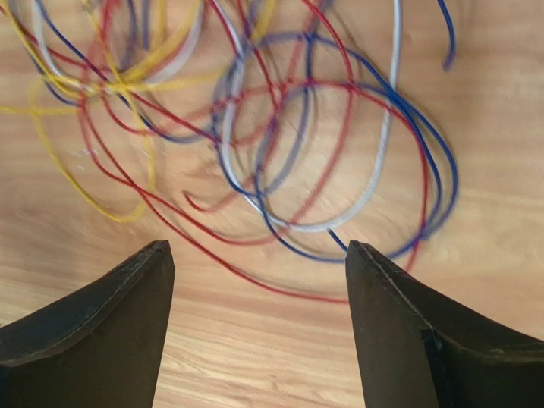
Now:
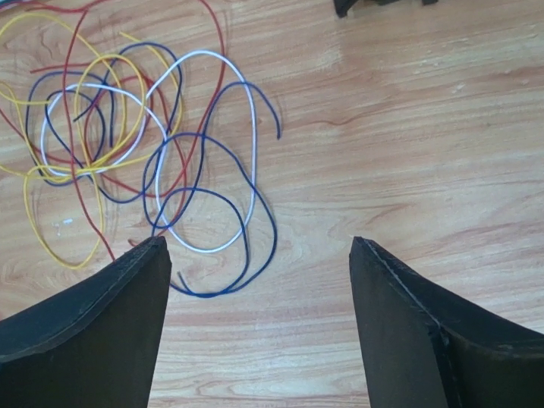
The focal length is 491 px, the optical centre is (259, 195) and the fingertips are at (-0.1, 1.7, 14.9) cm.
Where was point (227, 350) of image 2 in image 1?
[314, 353]
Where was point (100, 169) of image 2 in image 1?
[134, 87]
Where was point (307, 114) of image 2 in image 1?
[508, 37]
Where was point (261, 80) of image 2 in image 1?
out of view
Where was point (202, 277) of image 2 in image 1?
[290, 261]
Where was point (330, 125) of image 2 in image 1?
out of view
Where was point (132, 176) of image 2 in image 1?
[184, 102]
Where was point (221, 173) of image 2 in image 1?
[332, 119]
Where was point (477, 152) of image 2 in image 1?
out of view
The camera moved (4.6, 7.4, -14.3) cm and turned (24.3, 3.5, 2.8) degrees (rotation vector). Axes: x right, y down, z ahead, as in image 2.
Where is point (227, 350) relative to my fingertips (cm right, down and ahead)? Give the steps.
Match in image 1: (314, 353)
Lens distortion: small
Without the rotation = (314, 353) rotated by (-24.3, -3.5, -2.8) degrees = (310, 634)
Parallax in y = 634 - 350 = 284 px
Pixels from centre = 634 - 195 = 439 px
Depth = (focal length × move down - pixels from centre × move ahead) / parallax = (491 × 7.4 - 439 × (-14.3)) / 284 = (3633.4 - (-6277.7)) / 284 = 9911.1 / 284 = 34.9 cm
Right of the camera = (x - centre x) × depth / focal length = (227 - 259) × 34.9 / 491 = -2.3 cm
Down from the camera = (y - centre y) × depth / focal length = (350 - 195) × 34.9 / 491 = 11.0 cm
From the fingertips = (right, down, depth) - fingertips = (-2.3, 11.0, 34.9) - (-0.1, 1.7, 14.9) = (-2.2, 9.3, 20.0) cm
Between the fingers? no
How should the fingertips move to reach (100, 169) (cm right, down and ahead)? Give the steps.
Match in image 1: (134, 87)
Lens distortion: small
Without the rotation = (134, 87) rotated by (-24.3, -3.5, -2.8) degrees = (101, 306)
Parallax in y = 306 - 169 = 137 px
Pixels from centre = 306 - 195 = 111 px
Depth = (focal length × move down - pixels from centre × move ahead) / parallax = (491 × 7.4 - 111 × (-14.3)) / 137 = (3633.4 - (-1587.3)) / 137 = 5220.7 / 137 = 38.1 cm
Right of the camera = (x - centre x) × depth / focal length = (100 - 259) × 38.1 / 491 = -12.3 cm
Down from the camera = (y - centre y) × depth / focal length = (169 - 195) × 38.1 / 491 = -2.0 cm
From the fingertips = (right, down, depth) - fingertips = (-12.3, -2.0, 38.1) - (-0.1, 1.7, 14.9) = (-12.2, -3.7, 23.2) cm
Between the fingers? no
